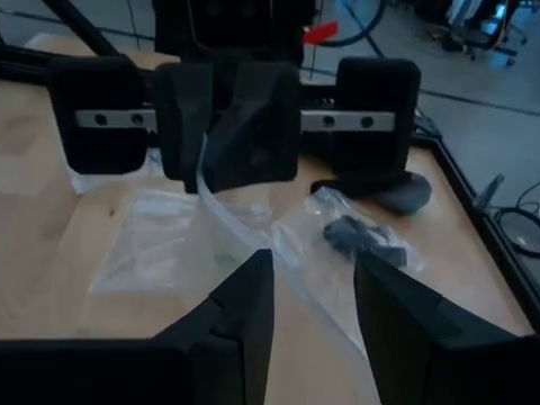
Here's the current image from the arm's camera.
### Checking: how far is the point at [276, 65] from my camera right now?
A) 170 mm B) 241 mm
A

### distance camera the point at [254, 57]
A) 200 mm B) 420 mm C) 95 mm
A

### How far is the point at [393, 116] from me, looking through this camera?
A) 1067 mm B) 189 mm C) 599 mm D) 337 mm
B

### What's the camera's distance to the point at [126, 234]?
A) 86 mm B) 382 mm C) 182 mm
B

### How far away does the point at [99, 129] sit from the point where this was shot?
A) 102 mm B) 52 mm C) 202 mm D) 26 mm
C

